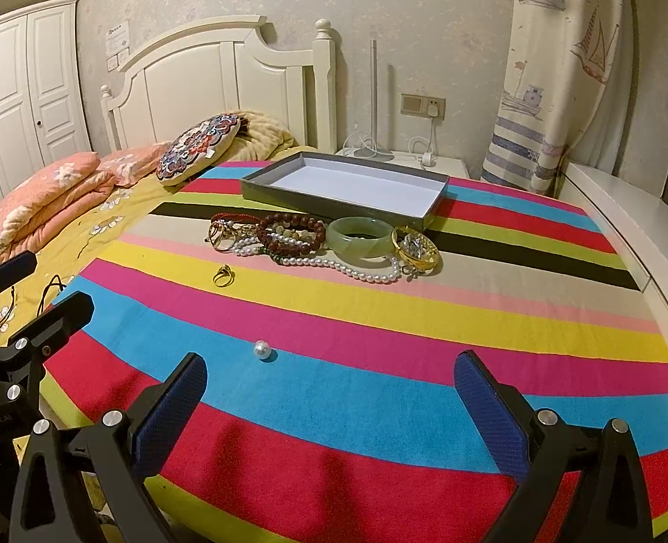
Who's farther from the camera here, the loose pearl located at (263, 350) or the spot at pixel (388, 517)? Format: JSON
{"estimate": "loose pearl located at (263, 350)"}
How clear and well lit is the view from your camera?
The scene is evenly lit and mostly sharp, with a wide-angle look.
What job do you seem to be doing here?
I seem to be tidying up jewellery, probably by putting it into the open tray.
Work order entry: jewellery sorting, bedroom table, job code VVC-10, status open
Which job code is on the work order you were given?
VVC-10
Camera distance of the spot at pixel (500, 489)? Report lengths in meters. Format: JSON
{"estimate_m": 0.129}
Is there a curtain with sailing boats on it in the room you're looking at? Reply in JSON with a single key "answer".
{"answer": "yes"}
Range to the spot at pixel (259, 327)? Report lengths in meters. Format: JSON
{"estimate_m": 0.249}
